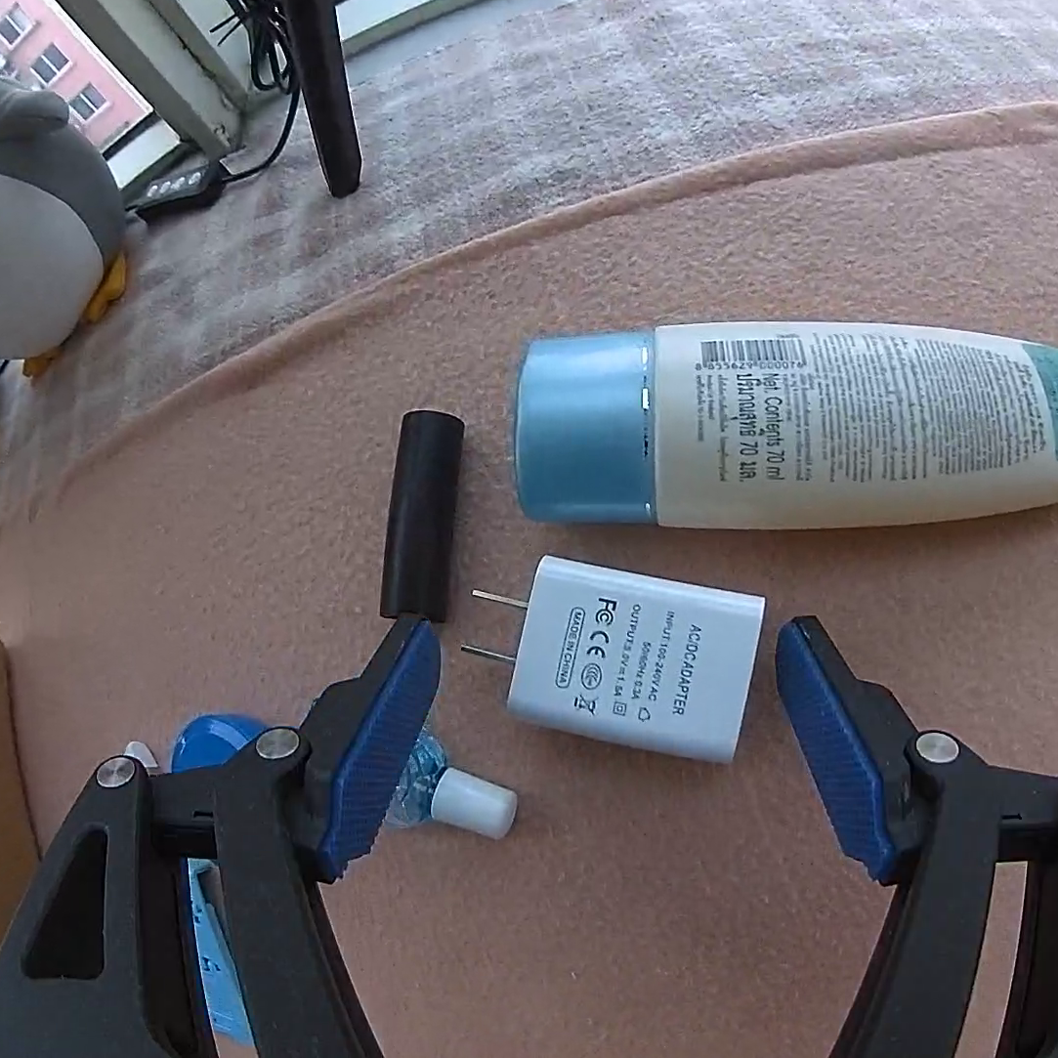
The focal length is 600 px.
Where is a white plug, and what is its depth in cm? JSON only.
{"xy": [627, 658], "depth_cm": 11.3}
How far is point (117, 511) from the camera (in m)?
0.18
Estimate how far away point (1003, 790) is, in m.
0.06
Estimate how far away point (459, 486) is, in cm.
15.5
